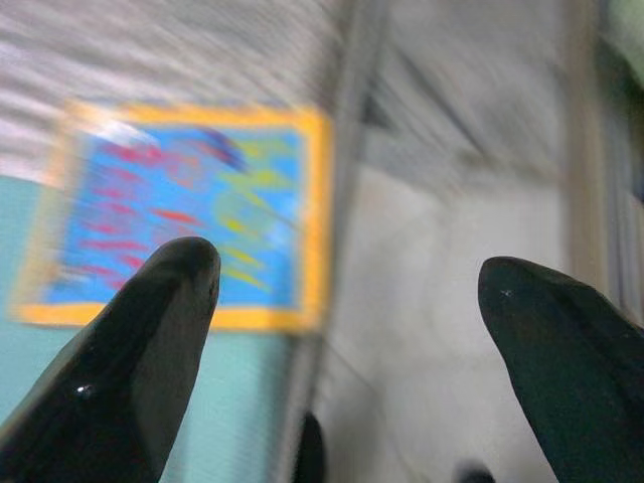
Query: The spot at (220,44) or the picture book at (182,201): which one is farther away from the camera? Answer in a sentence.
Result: Of the spot at (220,44) and the picture book at (182,201), the one sitting further away is the spot at (220,44).
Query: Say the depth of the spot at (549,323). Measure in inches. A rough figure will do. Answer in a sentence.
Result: The spot at (549,323) sits 3 inches from the camera.
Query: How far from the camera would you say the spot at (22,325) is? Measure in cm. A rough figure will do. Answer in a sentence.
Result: The distance from the camera to the spot at (22,325) is 22 centimeters.
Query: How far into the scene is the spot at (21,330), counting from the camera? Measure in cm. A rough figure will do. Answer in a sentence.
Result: Relative to the camera, the spot at (21,330) sits at a depth of 22 centimeters.
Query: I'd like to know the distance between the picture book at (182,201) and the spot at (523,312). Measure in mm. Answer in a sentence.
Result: As the crow flies, the picture book at (182,201) to the spot at (523,312) is 224 millimeters.
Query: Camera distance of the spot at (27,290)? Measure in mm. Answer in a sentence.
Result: The spot at (27,290) lies at roughly 231 millimeters from the camera.
